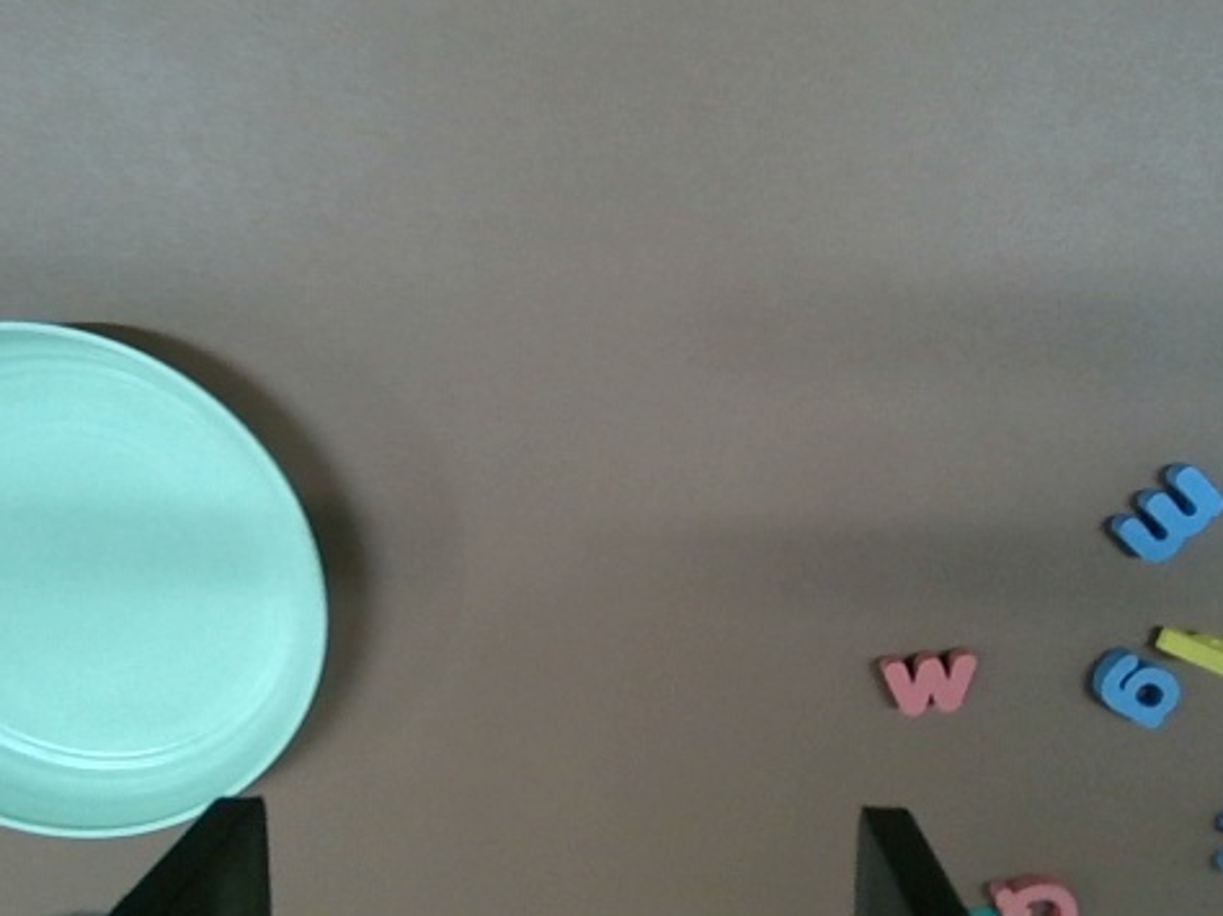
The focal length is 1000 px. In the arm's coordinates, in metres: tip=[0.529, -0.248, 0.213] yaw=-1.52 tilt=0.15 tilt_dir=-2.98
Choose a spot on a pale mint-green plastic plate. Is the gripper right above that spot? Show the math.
Pale mint-green plastic plate: at (60, 594)
Going straight down, the gripper lands at: (589, 503)
Error right in the picture: about -0.204 m
Error up in the picture: about -0.032 m
Picture right, in the arm's axes = (cos(yaw), sin(yaw)) = (cos(-1.52), sin(-1.52)) = (0.051, -0.999)
Picture up, in the arm's axes = (-sin(yaw), cos(yaw)) = (0.999, 0.051)
Move = error right * picture right + error up * picture up = -0.204 * (0.051, -0.999) + (-0.032) * (0.999, 0.051) = (-0.042, 0.202) m
Target = tip + move = (0.529, -0.248) + (-0.042, 0.202) = (0.487, -0.046) m
Distance to move = sqrt((-0.042)^2 + 0.202^2) = 0.206 m
Lined up (within 0.02 m)? 0.206 >= 0.02, so no
